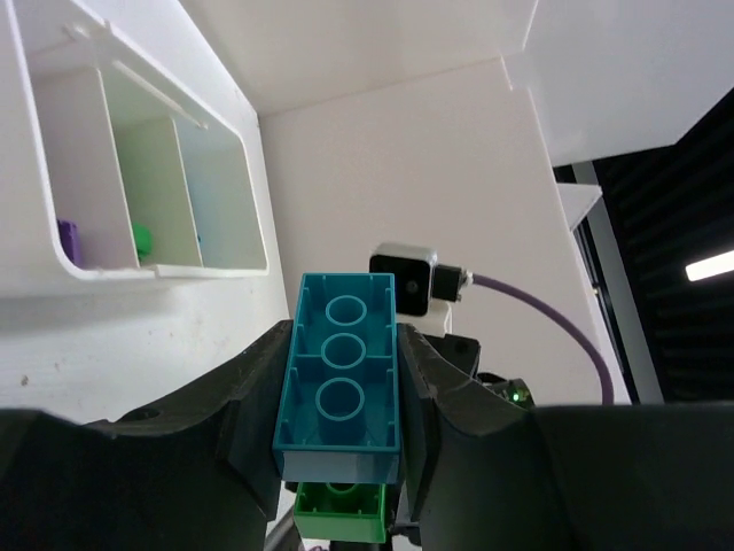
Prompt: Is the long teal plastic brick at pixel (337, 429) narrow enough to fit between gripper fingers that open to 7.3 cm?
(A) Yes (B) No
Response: A

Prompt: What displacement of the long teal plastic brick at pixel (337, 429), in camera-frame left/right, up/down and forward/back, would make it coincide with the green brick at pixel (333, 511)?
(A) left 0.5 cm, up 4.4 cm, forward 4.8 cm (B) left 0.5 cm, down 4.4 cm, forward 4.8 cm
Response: B

